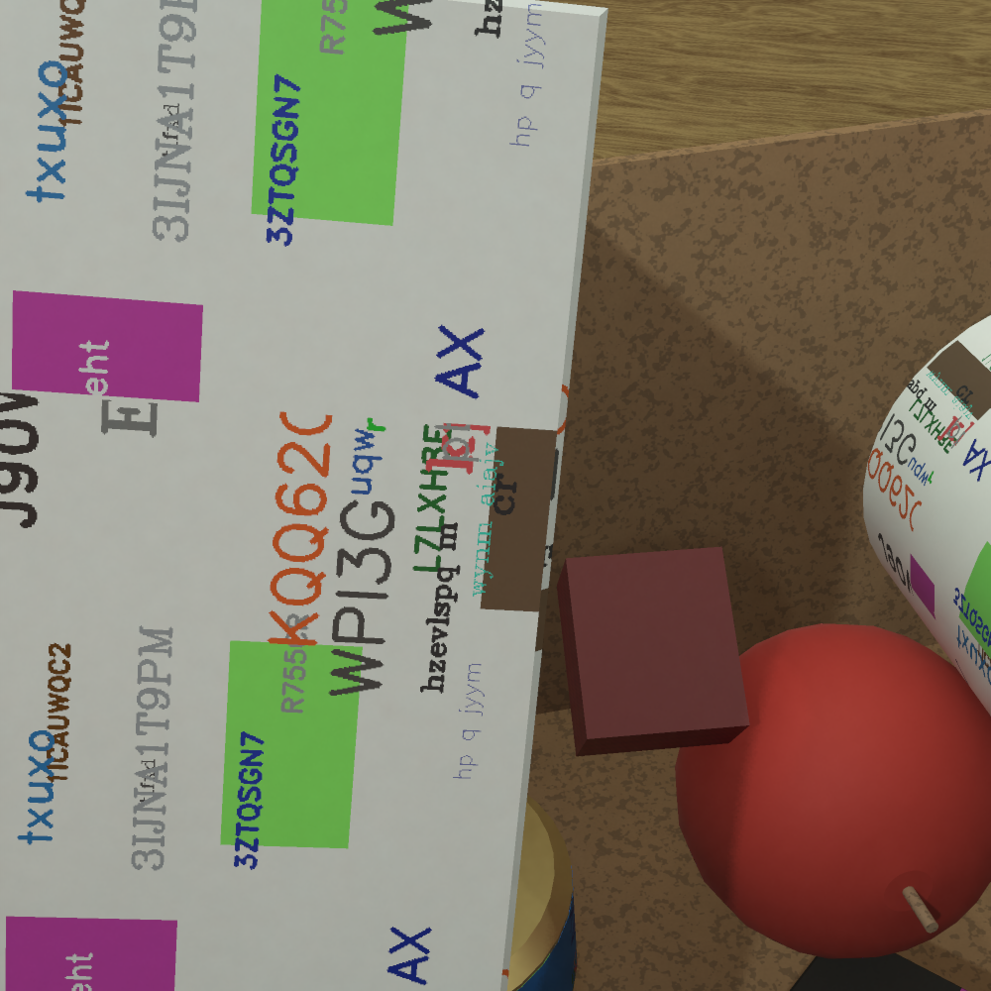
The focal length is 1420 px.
From the camera's point of view, how much farther is the block at pixel x=650, y=651 than the spot at pixel x=145, y=248? Measure in mm. Roughly is fine. Return JSON.
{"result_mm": 156}
closest to cam between the spot at pixel x=265, y=955 and the spot at pixel x=706, y=859? Return JSON.
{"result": "spot at pixel x=265, y=955"}
Tell me the distance from the camera to the spot at pixel x=606, y=57. Measure in mm. Roughly is fine. Return JSON.
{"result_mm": 3032}
I want to know how far the spot at pixel x=919, y=541 is from the camera. Measure in mm. Roughly is fine. Return JSON.
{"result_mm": 288}
From this vantage point, how far off is the spot at pixel x=217, y=851? Measure in mm. Roughly is fine. Return JSON.
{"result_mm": 132}
Next, the distance between the spot at pixel x=265, y=955 and the block at pixel x=650, y=651. Measure in mm. Roughly is fine. Return JSON.
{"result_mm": 149}
Tell me the distance between the spot at pixel x=606, y=57 and the spot at pixel x=145, y=248. Measure in mm. Roughly is fine. Return JSON.
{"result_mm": 3065}
I'd like to know the distance between the spot at pixel x=919, y=541 and the spot at pixel x=706, y=859. Measure in mm. Roughly is fine. Return JSON.
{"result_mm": 79}
